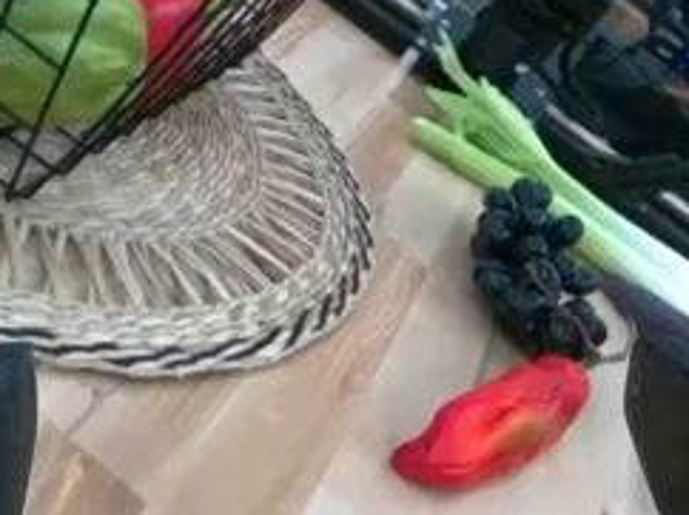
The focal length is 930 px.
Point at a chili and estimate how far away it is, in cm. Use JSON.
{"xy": [496, 425], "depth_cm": 36.1}
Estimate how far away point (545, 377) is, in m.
0.40
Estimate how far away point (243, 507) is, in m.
0.30
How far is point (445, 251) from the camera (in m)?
0.53
